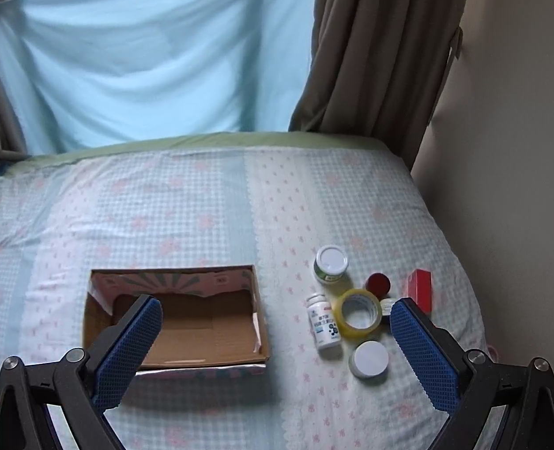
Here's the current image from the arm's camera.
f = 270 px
**Based on this photo, what's the distance between the surface at (259, 114) and the surface at (103, 187) (mm)? Roughly is fine.**
Best guess: 606 millimetres.

**From the camera's viewpoint, is the surface at (259, 114) closer in than the surface at (451, 67)? Write 1 for yes and 0 for no.**
0

**Depth to the surface at (103, 187), please. I need it in mm. Roughly is fine.**
Looks like 627 millimetres.

**If I'm looking through this camera, how far away is the surface at (362, 90) (mm)? Roughly is fine.**
Roughly 741 millimetres from the viewpoint.

